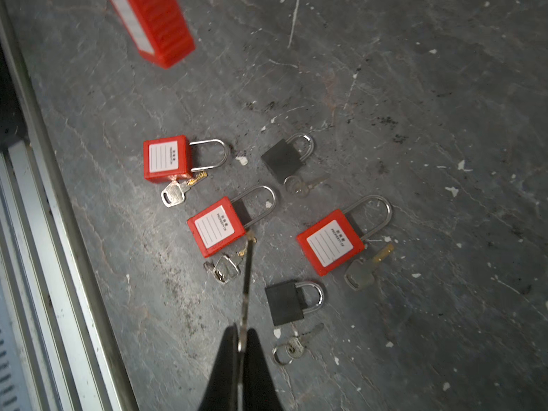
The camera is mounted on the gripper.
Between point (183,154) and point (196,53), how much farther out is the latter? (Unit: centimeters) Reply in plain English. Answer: About 3.7 cm.
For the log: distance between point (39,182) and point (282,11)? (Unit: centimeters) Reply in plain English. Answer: Roughly 33.6 cm in a straight line.
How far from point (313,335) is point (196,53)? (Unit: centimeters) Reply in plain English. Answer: They're about 30.3 cm apart.
